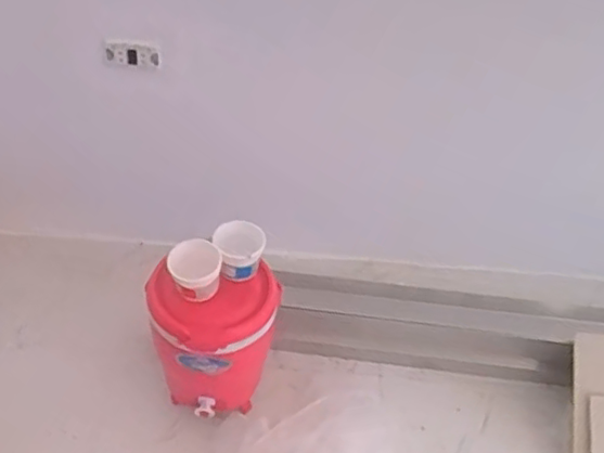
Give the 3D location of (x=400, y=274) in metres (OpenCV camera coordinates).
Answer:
(0.233, 0.116, 1.672)

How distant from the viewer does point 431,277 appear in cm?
166.3

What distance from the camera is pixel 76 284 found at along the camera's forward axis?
1.550m

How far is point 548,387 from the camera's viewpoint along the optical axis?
1462mm

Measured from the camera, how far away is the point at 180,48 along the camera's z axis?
1.298 m

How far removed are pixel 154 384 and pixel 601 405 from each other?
87.6 centimetres

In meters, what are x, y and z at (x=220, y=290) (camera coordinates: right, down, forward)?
(-0.143, 0.113, 1.199)

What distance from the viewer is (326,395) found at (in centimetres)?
145.8

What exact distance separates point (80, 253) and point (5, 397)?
370mm

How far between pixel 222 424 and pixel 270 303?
33.0 centimetres

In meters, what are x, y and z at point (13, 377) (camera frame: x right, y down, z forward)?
(-0.621, 0.326, 1.427)

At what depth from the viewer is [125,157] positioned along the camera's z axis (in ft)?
5.045

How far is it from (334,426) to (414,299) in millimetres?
404

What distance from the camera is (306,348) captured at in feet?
5.058

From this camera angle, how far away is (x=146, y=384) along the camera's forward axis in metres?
1.422

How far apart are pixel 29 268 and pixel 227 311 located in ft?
2.105

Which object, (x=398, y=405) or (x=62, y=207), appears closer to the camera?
(x=398, y=405)

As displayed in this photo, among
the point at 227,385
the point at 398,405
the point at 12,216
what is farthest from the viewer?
the point at 12,216

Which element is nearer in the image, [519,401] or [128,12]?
[128,12]

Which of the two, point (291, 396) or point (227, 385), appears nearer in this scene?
point (227, 385)

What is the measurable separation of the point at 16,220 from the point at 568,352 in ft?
4.101

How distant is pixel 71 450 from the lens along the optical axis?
1.334 meters

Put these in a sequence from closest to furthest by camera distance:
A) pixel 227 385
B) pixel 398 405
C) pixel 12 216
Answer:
pixel 227 385 → pixel 398 405 → pixel 12 216
